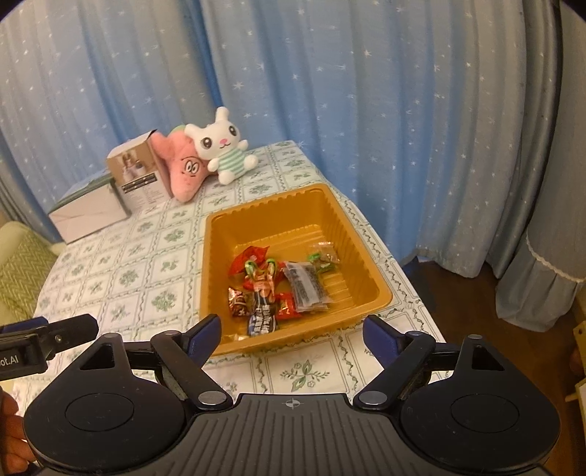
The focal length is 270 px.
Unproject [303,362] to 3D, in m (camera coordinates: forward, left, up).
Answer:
(0.305, -0.013, -0.128)

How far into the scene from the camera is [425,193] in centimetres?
102.6

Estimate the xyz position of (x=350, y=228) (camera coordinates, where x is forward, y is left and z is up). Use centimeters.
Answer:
(36.1, -7.8, 3.4)

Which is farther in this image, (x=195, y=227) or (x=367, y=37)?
(x=367, y=37)

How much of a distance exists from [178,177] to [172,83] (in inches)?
13.24

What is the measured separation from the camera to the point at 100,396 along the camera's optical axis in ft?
0.157

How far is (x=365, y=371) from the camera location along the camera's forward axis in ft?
0.920

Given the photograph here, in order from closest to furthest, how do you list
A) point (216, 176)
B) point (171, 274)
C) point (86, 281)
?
point (171, 274), point (86, 281), point (216, 176)

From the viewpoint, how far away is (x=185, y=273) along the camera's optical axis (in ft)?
1.505

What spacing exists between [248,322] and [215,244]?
14.3 centimetres

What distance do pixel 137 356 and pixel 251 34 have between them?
82.3 centimetres

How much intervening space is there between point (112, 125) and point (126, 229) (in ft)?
1.770

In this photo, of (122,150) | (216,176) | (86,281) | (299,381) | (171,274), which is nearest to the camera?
(299,381)

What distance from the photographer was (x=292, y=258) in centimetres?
43.5

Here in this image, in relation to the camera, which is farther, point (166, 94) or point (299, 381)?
point (166, 94)

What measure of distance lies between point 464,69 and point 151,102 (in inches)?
42.78

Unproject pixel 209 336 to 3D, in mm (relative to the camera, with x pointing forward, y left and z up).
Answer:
(109, 35, -35)

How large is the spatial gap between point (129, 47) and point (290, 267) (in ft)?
3.017

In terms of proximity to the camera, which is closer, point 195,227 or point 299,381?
point 299,381

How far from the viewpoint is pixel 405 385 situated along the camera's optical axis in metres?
0.061

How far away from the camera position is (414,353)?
0.249 feet

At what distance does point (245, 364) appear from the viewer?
31.6cm

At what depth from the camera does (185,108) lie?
71.7 cm
